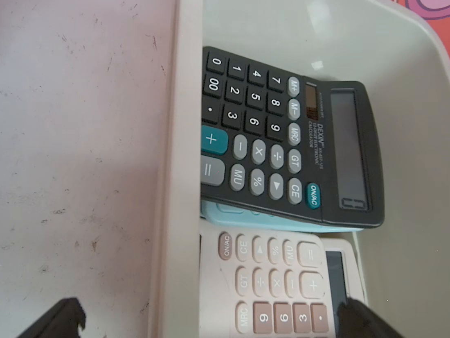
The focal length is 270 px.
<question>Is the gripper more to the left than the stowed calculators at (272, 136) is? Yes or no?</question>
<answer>yes</answer>
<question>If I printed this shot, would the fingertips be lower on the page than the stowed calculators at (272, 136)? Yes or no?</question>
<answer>yes</answer>
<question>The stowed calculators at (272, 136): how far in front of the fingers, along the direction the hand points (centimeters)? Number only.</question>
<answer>12.7</answer>
